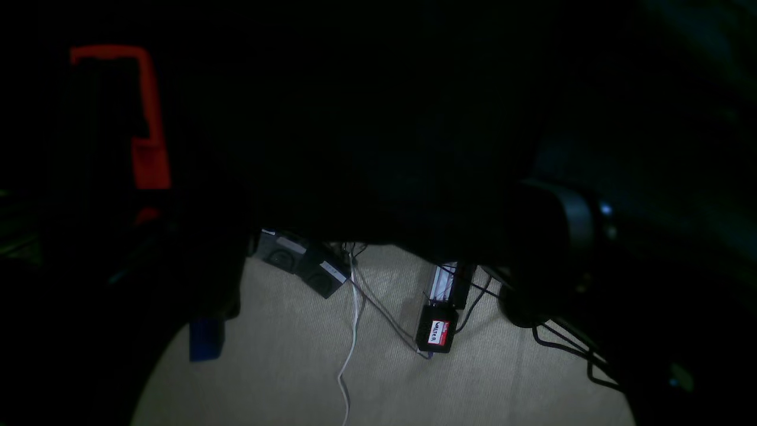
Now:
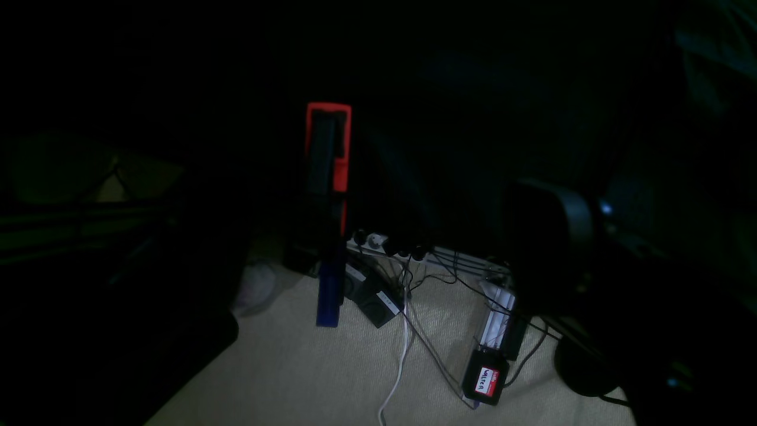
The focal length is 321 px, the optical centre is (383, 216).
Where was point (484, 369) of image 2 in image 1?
[435, 322]
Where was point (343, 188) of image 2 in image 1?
[163, 184]
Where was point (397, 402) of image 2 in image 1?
[354, 365]
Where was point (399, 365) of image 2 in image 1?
[353, 331]
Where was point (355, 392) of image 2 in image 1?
[311, 363]
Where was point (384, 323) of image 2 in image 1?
[332, 292]
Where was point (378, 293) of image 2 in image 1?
[322, 264]
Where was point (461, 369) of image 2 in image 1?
[413, 324]
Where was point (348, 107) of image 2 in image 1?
[141, 52]
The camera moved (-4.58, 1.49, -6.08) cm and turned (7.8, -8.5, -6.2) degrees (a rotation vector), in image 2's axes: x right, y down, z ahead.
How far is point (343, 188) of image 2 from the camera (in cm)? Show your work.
Same point in image 1: (163, 184)
Lens distortion: small
Corrected for the turn = (163, 184) rotated by (-7.8, 8.5, 6.2) degrees = (230, 210)
Shift in x = 230 − 343 = -113 px
Pixels from centre = 230 − 383 = -153 px
Depth = (focal length × move right − pixels from centre × move ahead) ÷ shift = (321 × (-4.58) − (-153) × (-6.08)) ÷ (-113) = (-1470.18 − 930.24) ÷ (-113) = -2400.42 ÷ (-113) = 21.2 cm
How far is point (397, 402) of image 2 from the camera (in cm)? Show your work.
Same point in image 1: (354, 365)
Lens distortion: small
Corrected for the turn = (354, 365) rotated by (-7.8, 8.5, 6.2) degrees = (382, 419)
Shift in y = 419 − 402 = 17 px
Pixels from centre = 419 − 216 = 203 px
Depth = (focal length × move down − pixels from centre × move ahead) ÷ shift = (321 × 1.49 − 203 × (-6.08)) ÷ 17 = (478.29 − (-1234.24)) ÷ 17 = 1712.53 ÷ 17 = 100.7 cm
